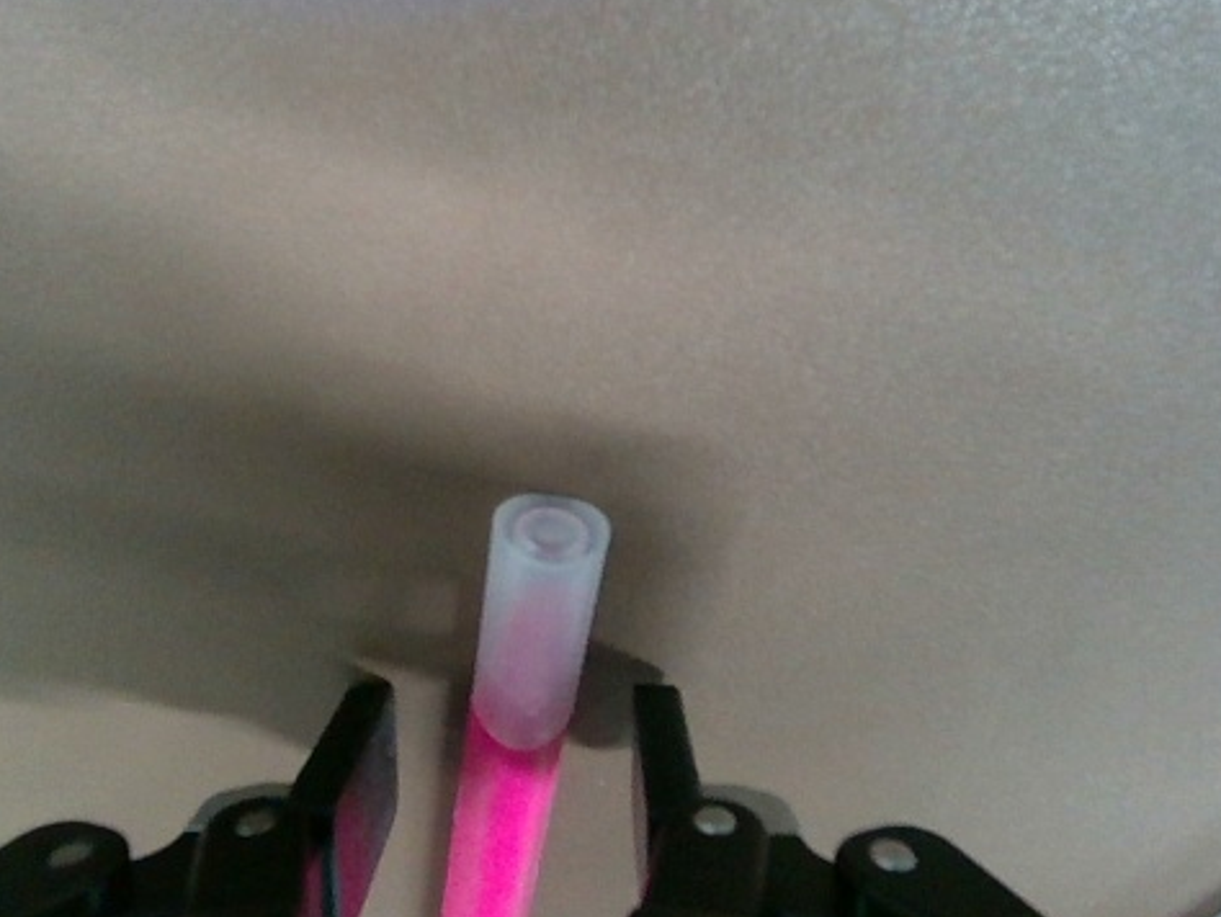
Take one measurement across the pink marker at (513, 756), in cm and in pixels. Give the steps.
Actual size ≈ 1.3 cm
Edge pixels: (465, 750), (557, 762)
Size in the image = √((557 - 465)² + (762 - 750)²) = 93 px
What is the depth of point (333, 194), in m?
0.11
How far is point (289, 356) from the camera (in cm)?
12.1
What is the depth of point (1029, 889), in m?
0.19
